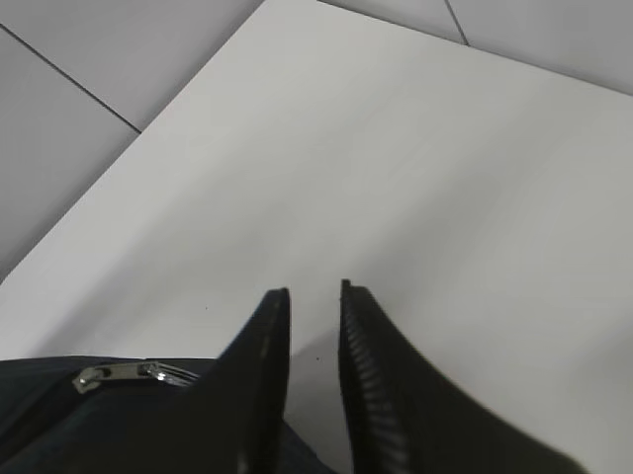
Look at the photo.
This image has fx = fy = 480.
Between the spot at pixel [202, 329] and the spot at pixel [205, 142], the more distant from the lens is the spot at pixel [205, 142].
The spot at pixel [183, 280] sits 454 millimeters from the camera.
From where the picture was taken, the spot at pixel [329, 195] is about 395 millimeters away.
